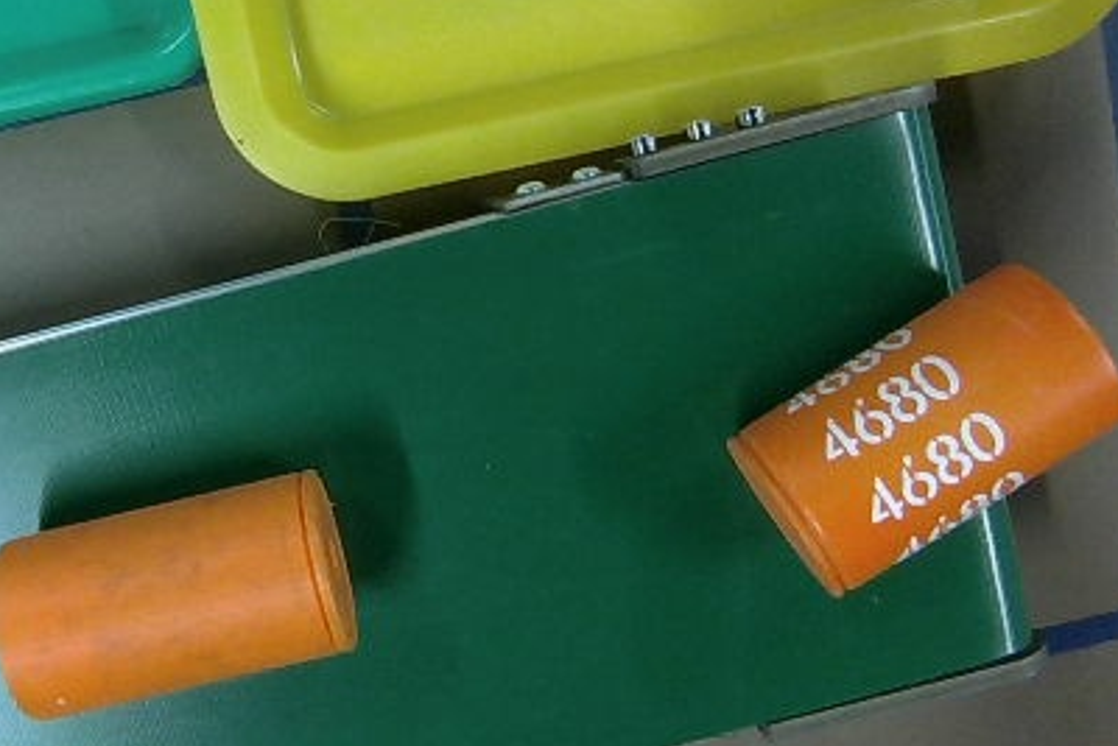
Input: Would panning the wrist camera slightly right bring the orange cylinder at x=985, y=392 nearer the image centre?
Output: yes
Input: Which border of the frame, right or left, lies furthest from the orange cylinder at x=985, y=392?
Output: left
